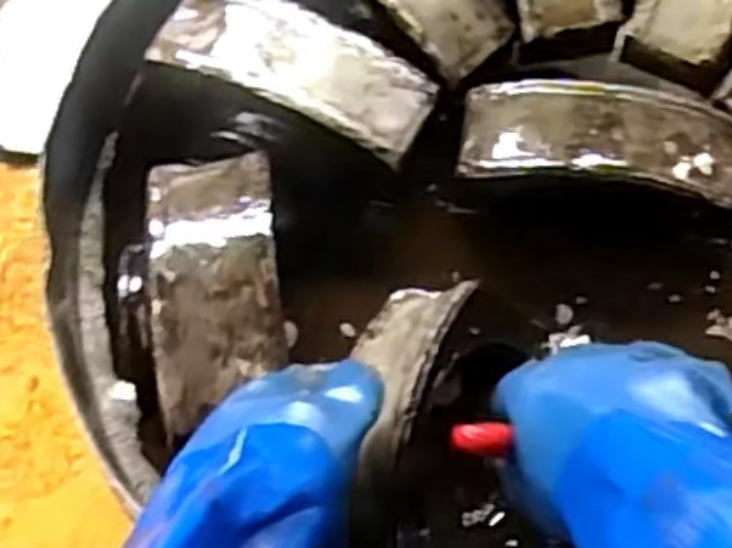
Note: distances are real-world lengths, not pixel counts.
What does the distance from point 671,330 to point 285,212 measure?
0.23 m

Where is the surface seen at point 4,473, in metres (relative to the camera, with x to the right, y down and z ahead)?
(-0.314, 0.177, 0.958)

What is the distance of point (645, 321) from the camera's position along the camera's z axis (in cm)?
58.1

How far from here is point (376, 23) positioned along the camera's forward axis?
2.063 feet

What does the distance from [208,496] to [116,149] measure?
1.111ft

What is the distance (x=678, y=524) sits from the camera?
35.0 cm

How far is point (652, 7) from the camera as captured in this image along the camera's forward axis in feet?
2.04

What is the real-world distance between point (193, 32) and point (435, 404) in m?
0.25

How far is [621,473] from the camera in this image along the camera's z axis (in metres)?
0.38

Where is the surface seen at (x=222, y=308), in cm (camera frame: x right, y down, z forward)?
(-6.9, 1.7, 52.8)

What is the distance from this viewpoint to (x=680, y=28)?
61.7 centimetres

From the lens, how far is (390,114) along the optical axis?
0.59 meters

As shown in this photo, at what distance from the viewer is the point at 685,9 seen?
0.62 meters

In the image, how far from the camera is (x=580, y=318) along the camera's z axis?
58.9 centimetres

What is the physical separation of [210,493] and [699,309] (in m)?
0.33

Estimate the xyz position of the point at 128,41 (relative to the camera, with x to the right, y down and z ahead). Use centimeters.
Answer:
(-13.6, -13.4, 64.0)
